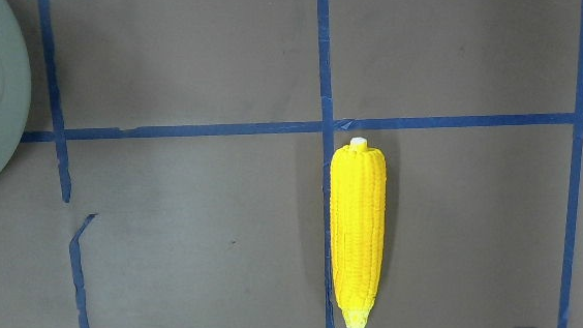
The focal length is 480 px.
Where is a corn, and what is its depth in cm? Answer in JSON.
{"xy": [358, 165], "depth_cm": 40.5}
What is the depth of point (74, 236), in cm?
45.6
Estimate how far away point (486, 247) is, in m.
0.472
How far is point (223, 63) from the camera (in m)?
0.430
